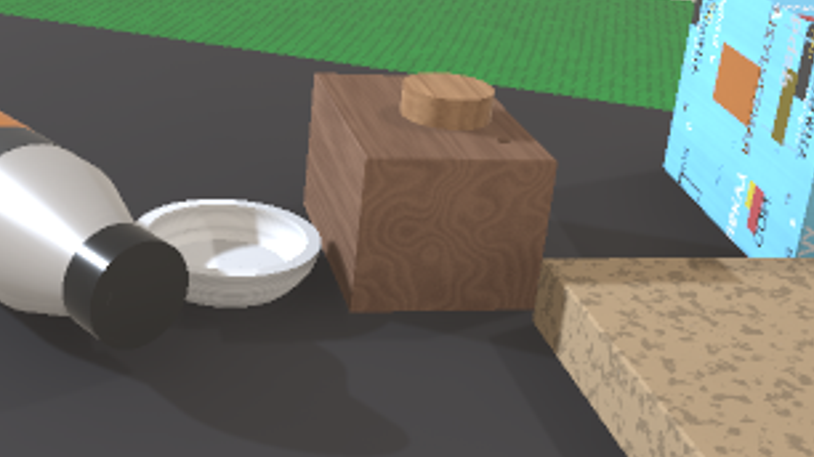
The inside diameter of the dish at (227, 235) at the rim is 4.9cm.
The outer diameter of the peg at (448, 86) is 2.9cm.
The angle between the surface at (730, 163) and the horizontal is 90 degrees.
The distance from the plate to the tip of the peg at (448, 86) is 1.0cm.
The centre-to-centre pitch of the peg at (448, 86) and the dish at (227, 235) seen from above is 7.1cm.
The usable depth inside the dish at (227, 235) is 1.0cm.
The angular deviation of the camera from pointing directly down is 67 degrees.
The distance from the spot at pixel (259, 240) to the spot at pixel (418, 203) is 6.4cm.
